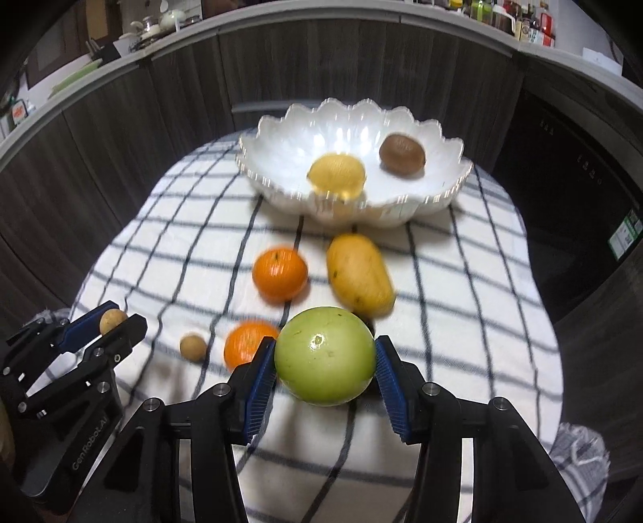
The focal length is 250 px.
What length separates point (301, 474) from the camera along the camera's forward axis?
12.9 centimetres

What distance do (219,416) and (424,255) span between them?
0.751ft

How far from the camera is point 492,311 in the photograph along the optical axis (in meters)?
0.196

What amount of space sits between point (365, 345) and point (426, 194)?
243 mm

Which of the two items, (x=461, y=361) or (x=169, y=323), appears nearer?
(x=461, y=361)

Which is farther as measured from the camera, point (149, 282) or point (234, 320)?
point (149, 282)

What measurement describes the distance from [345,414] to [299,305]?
97 mm

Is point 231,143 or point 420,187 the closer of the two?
point 420,187

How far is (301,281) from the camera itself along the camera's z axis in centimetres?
19.6

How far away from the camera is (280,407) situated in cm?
15.8

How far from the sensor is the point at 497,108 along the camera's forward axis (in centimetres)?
50.2

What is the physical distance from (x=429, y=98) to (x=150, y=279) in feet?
2.727

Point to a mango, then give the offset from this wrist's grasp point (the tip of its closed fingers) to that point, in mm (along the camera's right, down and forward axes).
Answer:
(360, 278), offset (26, -36, 58)

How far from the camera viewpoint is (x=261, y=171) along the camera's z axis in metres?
0.273

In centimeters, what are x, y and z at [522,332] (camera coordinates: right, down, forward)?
(19.3, 5.3, 18.1)

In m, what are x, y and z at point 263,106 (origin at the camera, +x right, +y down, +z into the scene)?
(-0.217, -0.603, 0.704)

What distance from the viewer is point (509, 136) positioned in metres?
0.523

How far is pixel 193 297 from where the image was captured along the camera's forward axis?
211 mm
